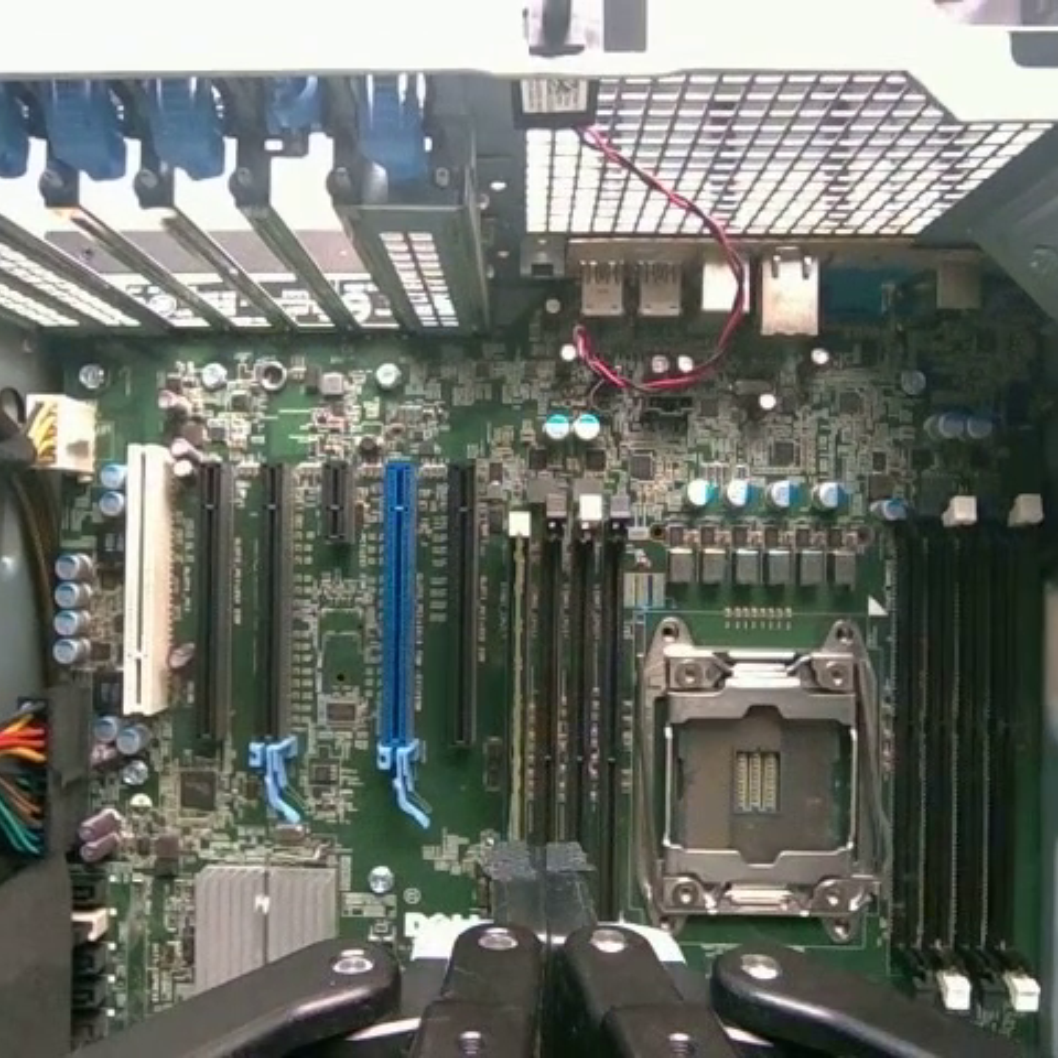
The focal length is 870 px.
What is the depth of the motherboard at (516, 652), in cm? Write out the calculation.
Physical span ≈ 31.7 cm
Endpoints: (56, 652), (1034, 652)
Apparent span = 1034 − 56 = 978 px
Distance from the camera = focal length × physical span / apparent span = 870 × 31.7 / 978 = 28.2 cm
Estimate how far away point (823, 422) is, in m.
0.282
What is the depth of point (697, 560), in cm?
28.1
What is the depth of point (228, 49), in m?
0.138
